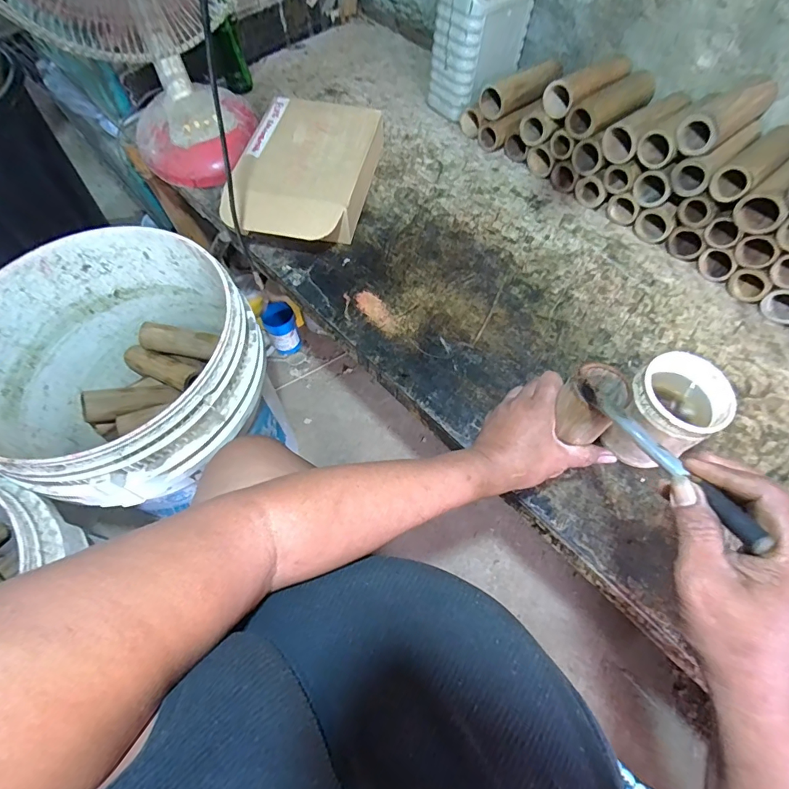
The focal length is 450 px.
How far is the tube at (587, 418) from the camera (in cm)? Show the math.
Opposite edges: (590, 362), (590, 444)
Real size: about 8.0 cm
Size in pixels = 444 - 362 = 82 px
Distance = focal length * real size / size in pixels = 450 * 8.0 / 82 = 43.9 cm
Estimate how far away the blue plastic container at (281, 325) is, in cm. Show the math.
Opposite edges: (273, 301), (288, 355)
Real size: about 15.6 cm
Size in pixels = sqrt((288 - 273)^2 + (355 - 301)^2) = 56 px
Distance = focal length * real size / size in pixels = 450 * 15.6 / 56 = 125.4 cm
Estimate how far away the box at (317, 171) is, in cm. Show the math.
Opposite edges: (232, 170), (376, 170)
Real size: about 24.5 cm
Size in pixels = 376 - 232 = 144 px
Distance = focal length * real size / size in pixels = 450 * 24.5 / 144 = 76.6 cm
